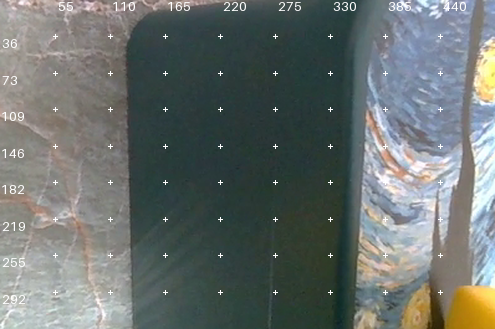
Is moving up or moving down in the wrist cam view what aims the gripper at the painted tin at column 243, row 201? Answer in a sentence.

To point right at the painted tin at column 243, row 201, the image-frame shift for the gripper is up.

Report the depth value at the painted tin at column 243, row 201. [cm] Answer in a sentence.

The camera depth at the painted tin at column 243, row 201 is 9 centimetres.

